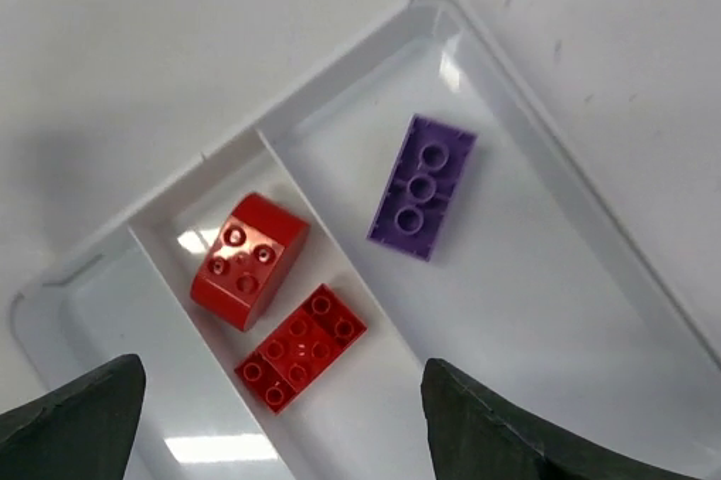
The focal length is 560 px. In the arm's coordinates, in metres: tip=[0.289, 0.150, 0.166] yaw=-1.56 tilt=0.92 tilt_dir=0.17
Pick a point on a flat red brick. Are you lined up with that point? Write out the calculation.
Flat red brick: pixel (302, 347)
Where the gripper would land if it went straight down: (345, 347)
Offset right in the picture ≈ -0.020 m
Offset up in the picture ≈ 0.000 m
Picture right, in the arm's axes = (cos(yaw), sin(yaw)) = (cos(-1.56), sin(-1.56)) = (0.011, -1.000)
Picture up, in the arm's axes = (-sin(yaw), cos(yaw)) = (1.000, 0.011)
Move = offset right × picture right + offset up × picture up = -0.020 × (0.011, -1.000) + 0.000 × (1.000, 0.011) = (0.000, 0.020) m
Target = tip + move = (0.289, 0.150) + (0.000, 0.020) = (0.289, 0.170) m
Distance to move = √(0.000² + 0.020²) = 0.02000 m
Lined up (within 0.02 m)? 0.02000 ≥ 0.02, so no
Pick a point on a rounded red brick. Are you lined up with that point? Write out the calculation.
Rounded red brick: pixel (250, 259)
Where the gripper would land if it went straight down: (345, 347)
Offset right in the picture ≈ -0.041 m
Offset up in the picture ≈ 0.041 m
Picture right, in the arm's axes = (cos(yaw), sin(yaw)) = (cos(-1.56), sin(-1.56)) = (0.011, -1.000)
Picture up, in the arm's axes = (-sin(yaw), cos(yaw)) = (1.000, 0.011)
Move = offset right × picture right + offset up × picture up = -0.041 × (0.011, -1.000) + 0.041 × (1.000, 0.011) = (0.041, 0.041) m
Target = tip + move = (0.289, 0.150) + (0.041, 0.041) = (0.330, 0.191) m
Distance to move = √(0.041² + 0.041²) = 0.058 m
Lined up (within 0.02 m)? 0.058 ≥ 0.02, so no
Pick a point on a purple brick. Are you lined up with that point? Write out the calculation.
Purple brick: pixel (424, 187)
Where the gripper would land if it went straight down: (345, 347)
Offset right in the picture ≈ 0.038 m
Offset up in the picture ≈ 0.077 m
Picture right, in the arm's axes = (cos(yaw), sin(yaw)) = (cos(-1.56), sin(-1.56)) = (0.011, -1.000)
Picture up, in the arm's axes = (-sin(yaw), cos(yaw)) = (1.000, 0.011)
Move = offset right × picture right + offset up × picture up = 0.038 × (0.011, -1.000) + 0.077 × (1.000, 0.011) = (0.077, -0.037) m
Target = tip + move = (0.289, 0.150) + (0.077, -0.037) = (0.366, 0.113) m
Distance to move = √(0.077² + (-0.037)²) = 0.085 m
Lined up (within 0.02 m)? 0.085 ≥ 0.02, so no
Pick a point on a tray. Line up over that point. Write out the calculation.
Tray: pixel (78, 286)
Where the gripper would land if it went straight down: (345, 347)
Offset right in the picture ≈ -0.147 m
Offset up in the picture ≈ 0.032 m
Picture right, in the arm's axes = (cos(yaw), sin(yaw)) = (cos(-1.56), sin(-1.56)) = (0.011, -1.000)
Picture up, in the arm's axes = (-sin(yaw), cos(yaw)) = (1.000, 0.011)
Move = offset right × picture right + offset up × picture up = -0.147 × (0.011, -1.000) + 0.032 × (1.000, 0.011) = (0.030, 0.147) m
Target = tip + move = (0.289, 0.150) + (0.030, 0.147) = (0.319, 0.297) m
Distance to move = √(0.030² + 0.147²) = 0.150 m
Lined up before moving (within 0.02 m)? 0.150 ≥ 0.02, so no
